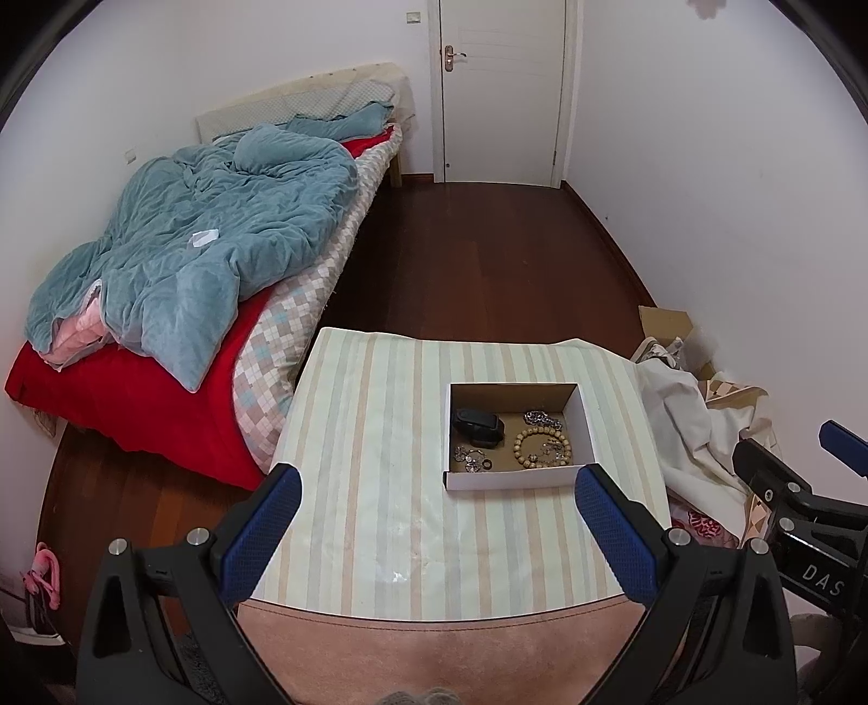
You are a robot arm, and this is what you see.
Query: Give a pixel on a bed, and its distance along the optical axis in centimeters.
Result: x=179, y=261, 51.6 cm
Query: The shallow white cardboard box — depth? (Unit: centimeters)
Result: 37.4
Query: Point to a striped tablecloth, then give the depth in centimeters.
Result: x=380, y=461, 43.6 cm
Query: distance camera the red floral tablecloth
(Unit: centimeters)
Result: no red floral tablecloth visible
